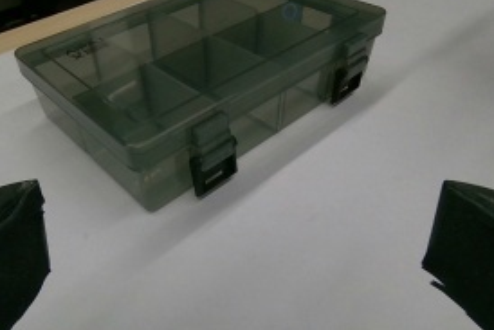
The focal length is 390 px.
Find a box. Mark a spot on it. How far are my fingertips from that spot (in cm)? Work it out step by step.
Where the fingertips would meet: pixel (242, 219), depth ≈ 11.4 cm
Box: pixel (173, 82), depth ≈ 20.7 cm
Forward = object depth - fingertip depth = 20.7 - 11.4 = 9.3 cm
Right of the fingertips ≈ -2.8 cm
Down from the fingertips ≈ -6.6 cm
Distance = sqrt(forward^2 + right^2 + down^2) = sqrt(9.3^2 + (-2.8)^2 + (-6.6)^2) = 11.7 cm
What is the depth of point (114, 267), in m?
0.18
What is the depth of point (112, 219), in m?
0.20
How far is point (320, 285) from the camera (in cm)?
16.7
